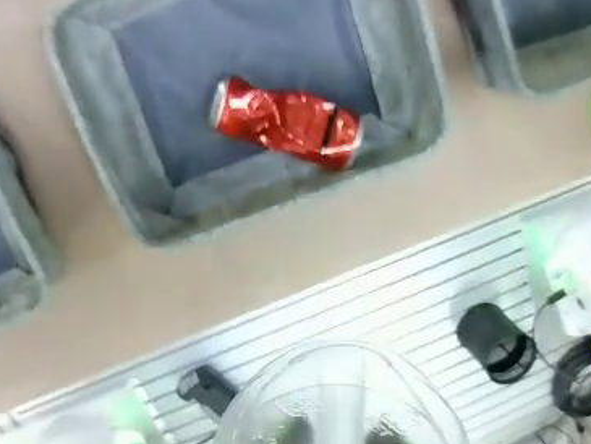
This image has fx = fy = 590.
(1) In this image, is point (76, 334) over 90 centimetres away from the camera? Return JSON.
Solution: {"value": false}
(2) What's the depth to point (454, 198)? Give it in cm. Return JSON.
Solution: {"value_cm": 63.2}
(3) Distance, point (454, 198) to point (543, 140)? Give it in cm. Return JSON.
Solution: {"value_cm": 14.1}
